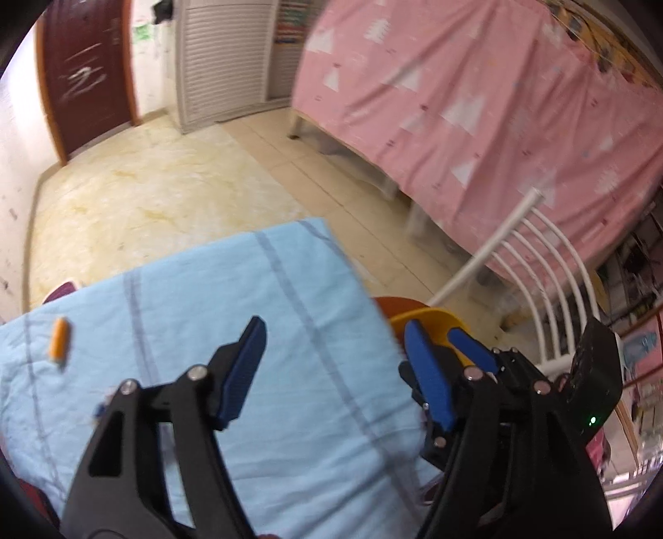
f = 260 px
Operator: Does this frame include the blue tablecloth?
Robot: yep
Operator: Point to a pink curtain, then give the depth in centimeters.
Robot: (477, 104), 87.9 cm
